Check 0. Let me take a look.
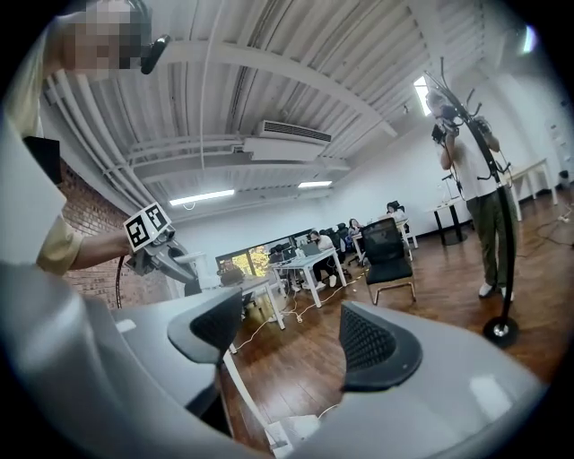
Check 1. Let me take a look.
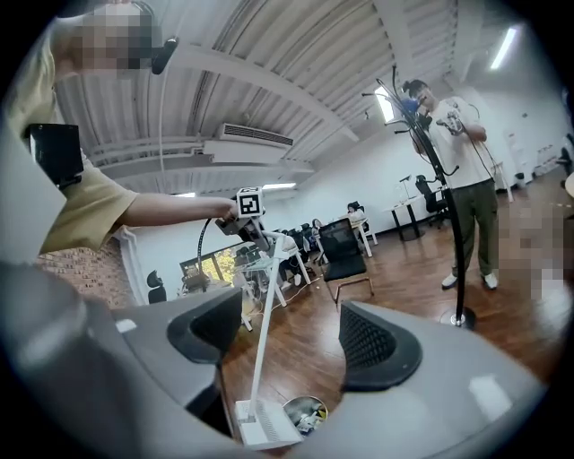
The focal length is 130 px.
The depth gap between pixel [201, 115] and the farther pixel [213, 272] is 7 feet.
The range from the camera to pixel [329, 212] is 14 feet.
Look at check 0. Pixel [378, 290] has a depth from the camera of 5 feet.
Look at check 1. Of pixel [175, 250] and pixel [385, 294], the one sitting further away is pixel [175, 250].
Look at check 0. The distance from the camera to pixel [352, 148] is 11 feet.
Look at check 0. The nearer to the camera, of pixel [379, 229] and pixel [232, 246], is pixel [379, 229].
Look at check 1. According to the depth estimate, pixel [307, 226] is 13 feet from the camera.
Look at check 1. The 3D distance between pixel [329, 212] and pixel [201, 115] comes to 13 feet.
